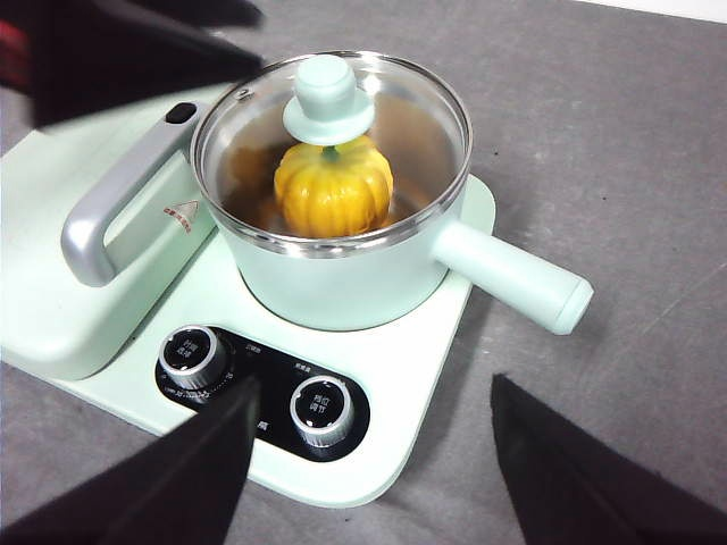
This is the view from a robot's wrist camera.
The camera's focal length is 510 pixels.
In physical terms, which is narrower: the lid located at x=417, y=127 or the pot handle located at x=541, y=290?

pot handle

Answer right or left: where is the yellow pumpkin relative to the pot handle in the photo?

left

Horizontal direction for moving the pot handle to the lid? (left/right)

left

